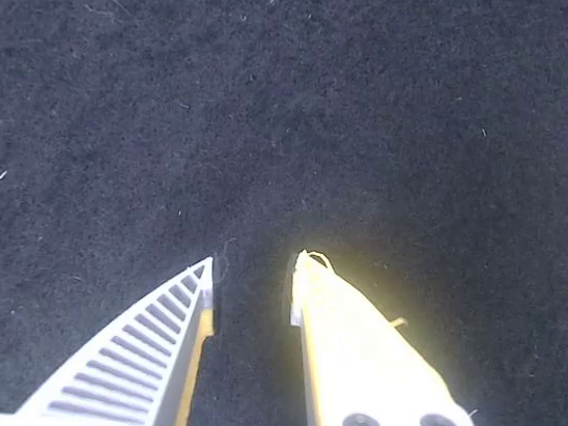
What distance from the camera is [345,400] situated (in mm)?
82

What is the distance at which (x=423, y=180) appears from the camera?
0.554 feet

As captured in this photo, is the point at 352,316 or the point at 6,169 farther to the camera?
the point at 6,169

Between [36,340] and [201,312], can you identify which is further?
[36,340]

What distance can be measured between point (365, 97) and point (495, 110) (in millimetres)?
49

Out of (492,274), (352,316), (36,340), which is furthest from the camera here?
(492,274)

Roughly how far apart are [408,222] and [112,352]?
11.0 centimetres

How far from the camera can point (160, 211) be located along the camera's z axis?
0.503ft

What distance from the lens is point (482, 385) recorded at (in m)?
0.17

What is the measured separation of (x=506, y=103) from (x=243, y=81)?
9.7 cm

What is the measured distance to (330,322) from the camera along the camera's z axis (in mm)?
104

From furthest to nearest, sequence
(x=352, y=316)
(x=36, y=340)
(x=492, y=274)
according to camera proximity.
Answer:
(x=492, y=274), (x=36, y=340), (x=352, y=316)

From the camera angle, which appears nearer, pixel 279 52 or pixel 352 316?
pixel 352 316

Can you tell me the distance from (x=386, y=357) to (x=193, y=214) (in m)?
0.08

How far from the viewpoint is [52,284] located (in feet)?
0.48

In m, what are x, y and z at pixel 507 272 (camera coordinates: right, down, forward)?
(0.080, 0.021, 0.173)

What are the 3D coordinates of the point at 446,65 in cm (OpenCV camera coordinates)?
(5.9, -5.3, 17.3)

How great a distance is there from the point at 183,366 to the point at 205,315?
1.9cm

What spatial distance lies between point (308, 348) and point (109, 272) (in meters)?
0.08

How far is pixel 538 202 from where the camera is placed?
6.93 inches

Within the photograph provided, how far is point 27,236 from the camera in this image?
0.15 metres

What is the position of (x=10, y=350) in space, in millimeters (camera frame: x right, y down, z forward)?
(-84, 43, 144)

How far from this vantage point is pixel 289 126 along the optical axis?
6.36 inches
